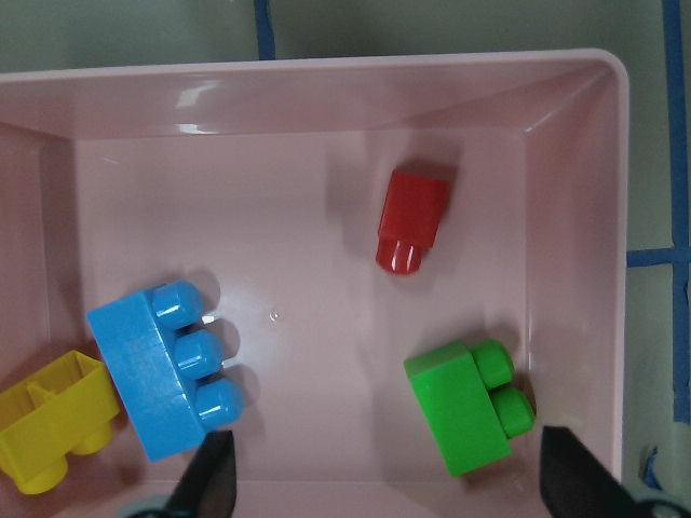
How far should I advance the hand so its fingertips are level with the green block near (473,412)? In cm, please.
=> Around 11.7 centimetres forward.
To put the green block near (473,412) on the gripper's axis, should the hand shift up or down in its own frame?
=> It's down.
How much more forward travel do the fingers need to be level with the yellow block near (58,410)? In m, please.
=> 0.110 metres more.
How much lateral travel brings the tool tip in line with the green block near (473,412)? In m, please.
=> Looks like 0.058 metres right.
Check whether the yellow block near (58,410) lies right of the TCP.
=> no
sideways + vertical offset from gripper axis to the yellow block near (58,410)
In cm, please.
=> It's 17.0 centimetres left and 3.4 centimetres down.
